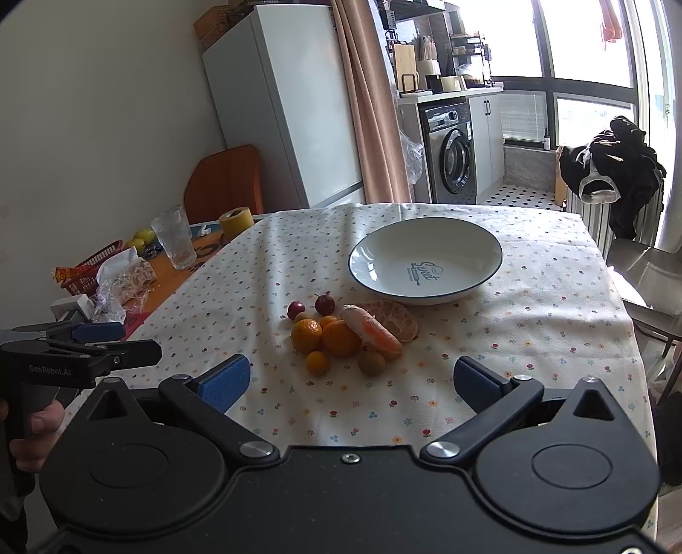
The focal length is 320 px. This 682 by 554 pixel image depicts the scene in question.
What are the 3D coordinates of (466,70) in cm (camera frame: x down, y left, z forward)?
(-187.1, -102.7, 222.5)

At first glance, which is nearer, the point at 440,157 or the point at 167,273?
the point at 167,273

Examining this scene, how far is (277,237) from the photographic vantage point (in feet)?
2.10

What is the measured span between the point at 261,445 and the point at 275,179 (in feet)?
4.31

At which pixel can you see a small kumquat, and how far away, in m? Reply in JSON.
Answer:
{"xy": [316, 362], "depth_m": 0.317}

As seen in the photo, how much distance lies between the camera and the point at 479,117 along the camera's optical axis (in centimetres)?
200.6

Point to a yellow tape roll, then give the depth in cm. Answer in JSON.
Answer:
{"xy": [236, 222], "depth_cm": 70.0}

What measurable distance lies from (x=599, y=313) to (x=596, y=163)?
968 mm

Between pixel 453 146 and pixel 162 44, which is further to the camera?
pixel 453 146

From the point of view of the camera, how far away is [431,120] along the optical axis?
5.315 ft

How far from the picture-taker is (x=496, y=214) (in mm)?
547

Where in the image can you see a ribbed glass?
[174, 242]

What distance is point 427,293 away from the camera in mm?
389

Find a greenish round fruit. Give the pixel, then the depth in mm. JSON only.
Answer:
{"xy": [371, 362], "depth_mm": 302}

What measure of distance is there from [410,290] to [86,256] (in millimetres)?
1383

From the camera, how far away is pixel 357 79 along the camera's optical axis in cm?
117.0

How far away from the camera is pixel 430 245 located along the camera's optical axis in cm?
47.3

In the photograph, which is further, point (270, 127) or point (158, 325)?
point (270, 127)

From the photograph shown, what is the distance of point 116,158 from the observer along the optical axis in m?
1.03

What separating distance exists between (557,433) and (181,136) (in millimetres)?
1615

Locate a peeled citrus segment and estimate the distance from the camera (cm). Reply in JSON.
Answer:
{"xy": [375, 330], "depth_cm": 30.5}

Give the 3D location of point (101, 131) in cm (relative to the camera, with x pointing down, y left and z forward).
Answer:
(-64.4, 107.3, 93.3)
